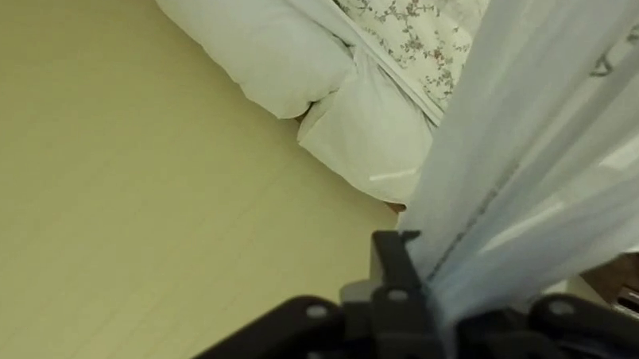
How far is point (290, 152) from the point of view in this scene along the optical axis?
6.133 feet

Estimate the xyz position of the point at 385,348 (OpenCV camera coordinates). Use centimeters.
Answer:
(1.1, 2.9, 10.0)

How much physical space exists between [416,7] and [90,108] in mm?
978

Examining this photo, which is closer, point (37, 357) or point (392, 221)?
point (37, 357)

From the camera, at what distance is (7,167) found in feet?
5.140

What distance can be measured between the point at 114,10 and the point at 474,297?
71.98 inches

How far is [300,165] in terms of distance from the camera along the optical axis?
6.140 ft

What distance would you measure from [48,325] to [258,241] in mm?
627

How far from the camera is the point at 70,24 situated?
169.8 cm

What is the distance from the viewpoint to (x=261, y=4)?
1.485 meters

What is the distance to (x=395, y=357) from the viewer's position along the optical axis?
97mm

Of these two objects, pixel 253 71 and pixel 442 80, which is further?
pixel 253 71

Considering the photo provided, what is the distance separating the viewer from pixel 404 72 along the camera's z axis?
4.698 feet

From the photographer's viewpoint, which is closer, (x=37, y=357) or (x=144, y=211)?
(x=37, y=357)

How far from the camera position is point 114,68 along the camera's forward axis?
1.723 m

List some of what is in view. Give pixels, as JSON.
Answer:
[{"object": "bag", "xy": [588, 105]}]

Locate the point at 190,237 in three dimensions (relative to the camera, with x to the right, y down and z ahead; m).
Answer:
(-0.384, 0.171, 1.711)

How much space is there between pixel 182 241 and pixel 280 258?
303mm
